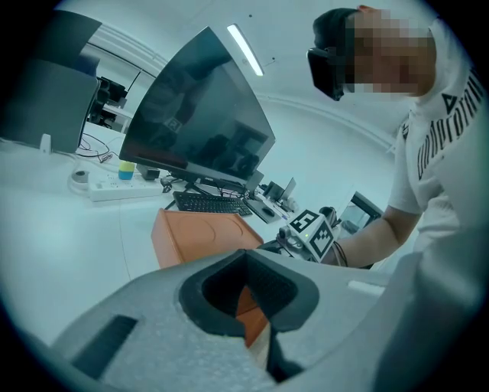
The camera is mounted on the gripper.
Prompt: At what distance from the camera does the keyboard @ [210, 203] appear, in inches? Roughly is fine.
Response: 18 in

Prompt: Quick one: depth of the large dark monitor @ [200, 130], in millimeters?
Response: 302 mm

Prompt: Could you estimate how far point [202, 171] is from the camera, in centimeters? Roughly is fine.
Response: 41 cm

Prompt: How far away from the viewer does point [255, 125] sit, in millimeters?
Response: 454 mm

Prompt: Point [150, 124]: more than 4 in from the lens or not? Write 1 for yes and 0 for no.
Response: 1

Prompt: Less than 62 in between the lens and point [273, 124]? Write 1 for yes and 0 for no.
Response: 0

